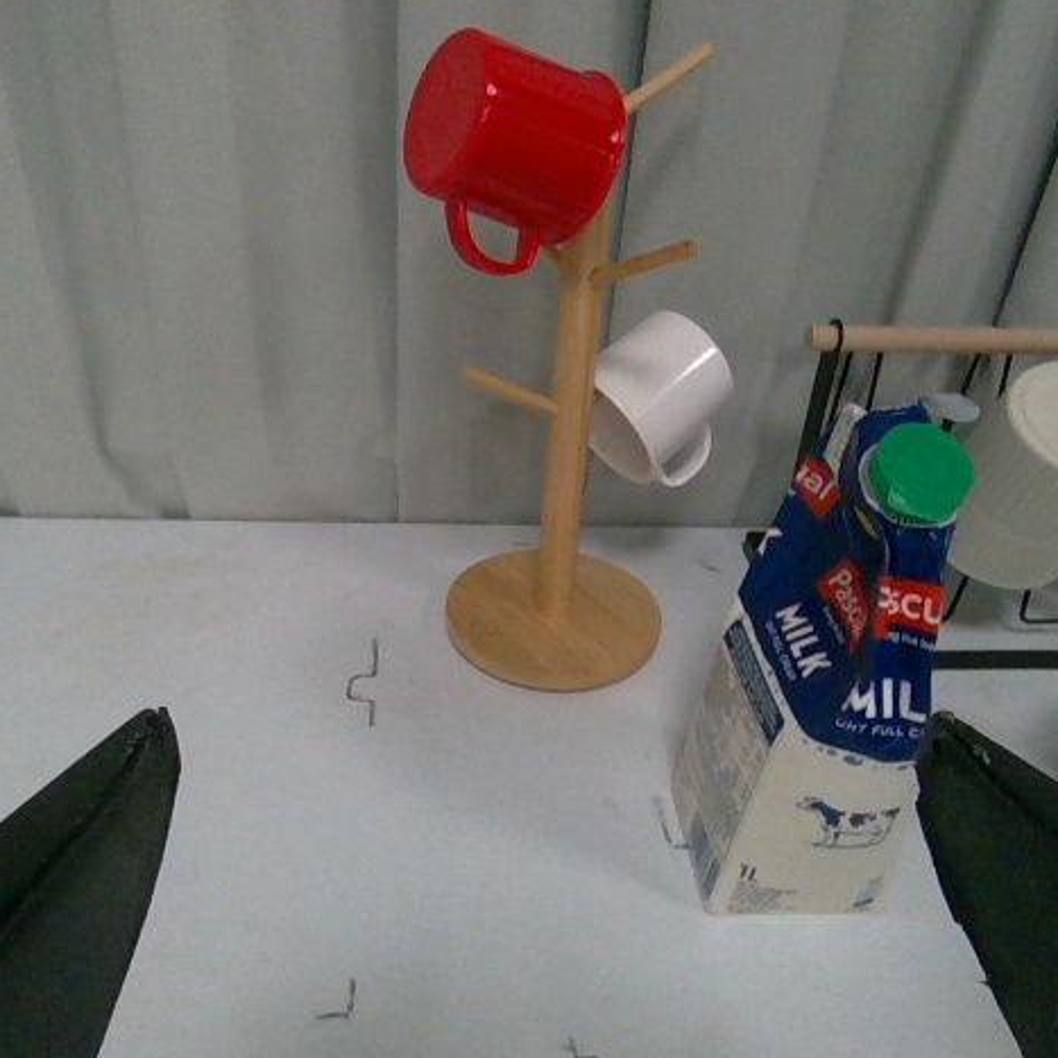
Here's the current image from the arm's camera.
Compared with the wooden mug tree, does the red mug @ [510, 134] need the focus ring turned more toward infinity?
no

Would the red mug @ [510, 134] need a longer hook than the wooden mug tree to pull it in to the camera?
no

